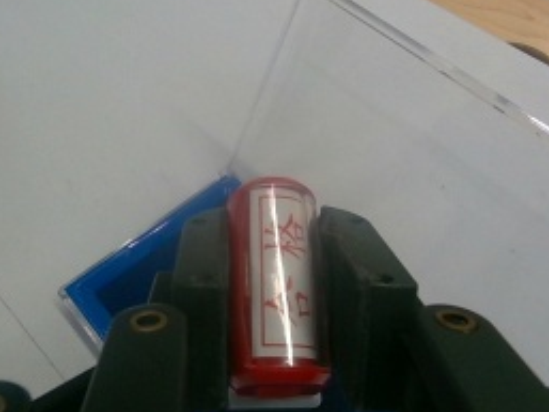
How far from the camera would you say the red cylindrical stamp at (276, 310) is? A rough figure will do. Tell me briefly. The distance from the camera to the red cylindrical stamp at (276, 310) is 8 cm.
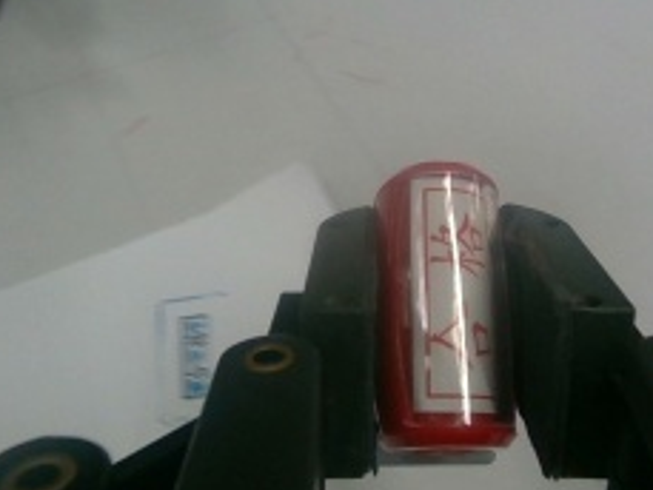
How far from the camera would you say the spot at pixel (560, 158) is? A rough figure will do. Tell me briefly. The distance from the camera to the spot at pixel (560, 158) is 26 cm.
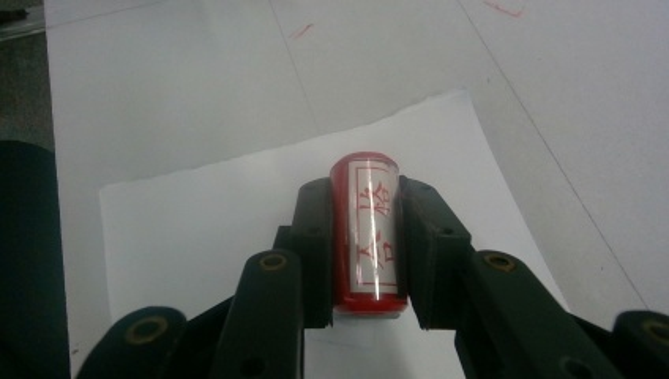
How far from the camera would you say the spot at pixel (456, 78) is? A rough figure will do. Tell me briefly. The distance from the camera to the spot at pixel (456, 78) is 16 cm.
